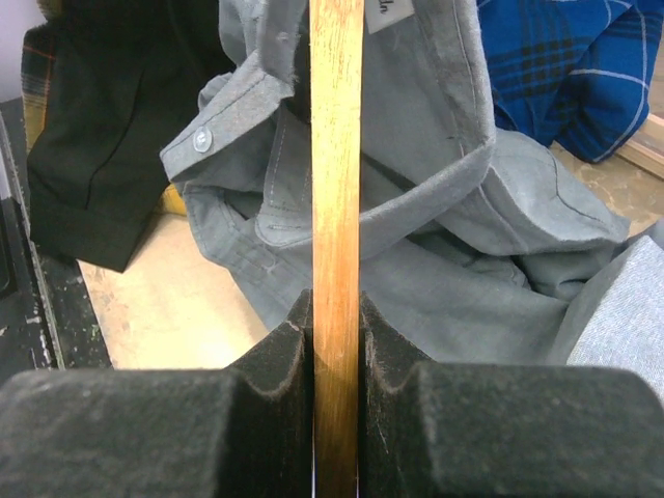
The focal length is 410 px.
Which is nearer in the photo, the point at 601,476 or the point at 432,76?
the point at 601,476

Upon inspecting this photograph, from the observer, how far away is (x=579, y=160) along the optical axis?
0.375 meters

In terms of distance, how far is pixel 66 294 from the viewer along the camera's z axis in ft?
1.157

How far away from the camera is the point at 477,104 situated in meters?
0.139

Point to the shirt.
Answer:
(436, 176)

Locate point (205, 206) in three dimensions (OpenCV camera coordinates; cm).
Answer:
(-7.7, -2.8, 23.7)

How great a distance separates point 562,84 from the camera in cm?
32.4

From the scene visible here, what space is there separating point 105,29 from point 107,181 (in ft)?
0.474

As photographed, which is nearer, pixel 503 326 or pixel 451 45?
pixel 451 45

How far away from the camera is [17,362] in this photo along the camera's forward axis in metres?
0.304

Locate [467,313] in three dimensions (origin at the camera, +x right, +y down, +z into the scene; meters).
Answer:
(0.085, 0.039, 0.271)

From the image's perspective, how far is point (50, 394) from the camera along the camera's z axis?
3.3 cm

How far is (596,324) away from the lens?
16.9 centimetres

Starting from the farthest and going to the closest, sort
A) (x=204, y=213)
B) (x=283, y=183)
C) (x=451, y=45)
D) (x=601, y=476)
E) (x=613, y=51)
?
1. (x=613, y=51)
2. (x=204, y=213)
3. (x=283, y=183)
4. (x=451, y=45)
5. (x=601, y=476)

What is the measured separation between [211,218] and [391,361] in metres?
0.184

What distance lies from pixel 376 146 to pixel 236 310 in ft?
0.615

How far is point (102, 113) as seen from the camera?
38.5cm

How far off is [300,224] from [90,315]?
0.232m
